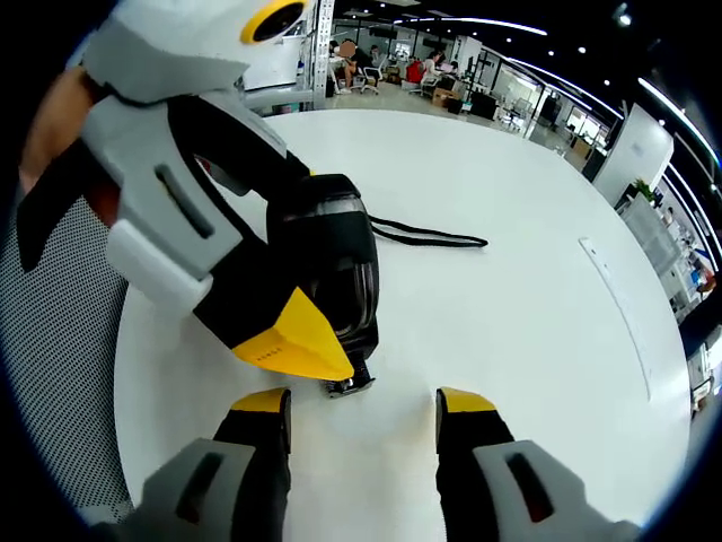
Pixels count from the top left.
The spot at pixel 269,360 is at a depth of 7 centimetres.
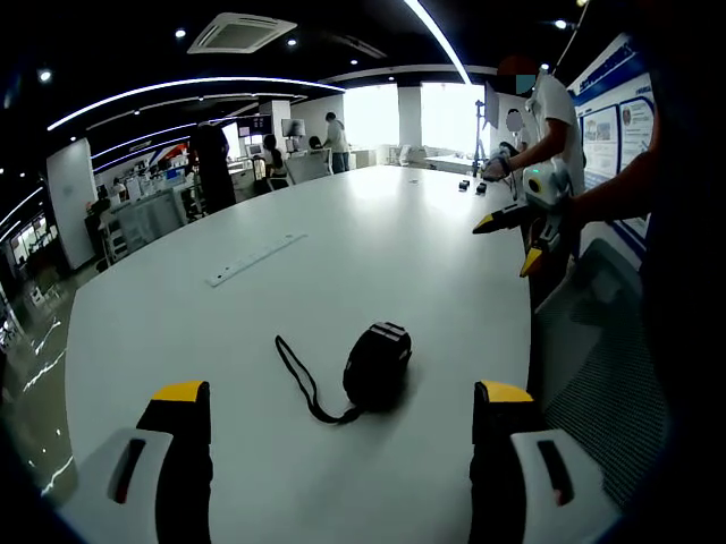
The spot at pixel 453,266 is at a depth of 48 centimetres.
